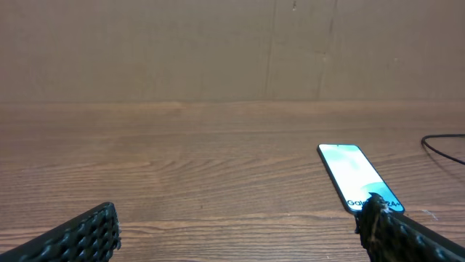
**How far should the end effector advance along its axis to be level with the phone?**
21.5 centimetres

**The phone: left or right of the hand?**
right

